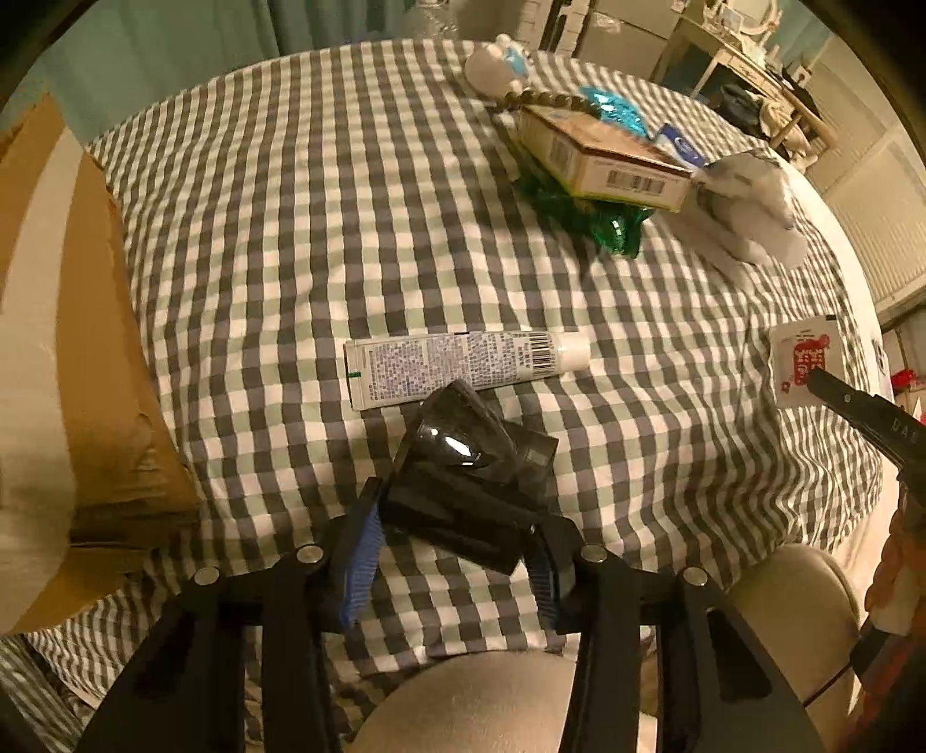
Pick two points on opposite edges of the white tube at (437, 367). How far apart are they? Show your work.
Actual span ≈ 11.2 cm
Edge pixels: (347, 376), (590, 353)
Apparent span = √((590 − 347)² + (376 − 353)²) = 244 px
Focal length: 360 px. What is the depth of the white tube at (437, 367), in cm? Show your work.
Depth = focal length × actual span / apparent span = 360 × 11.2 / 244 = 16.5 cm
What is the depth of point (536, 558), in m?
0.083
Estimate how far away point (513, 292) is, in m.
0.170
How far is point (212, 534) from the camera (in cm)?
13.1
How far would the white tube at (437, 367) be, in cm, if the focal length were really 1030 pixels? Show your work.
Depth = focal length × actual span / apparent span = 1030 × 11.2 / 244 = 47.3 cm
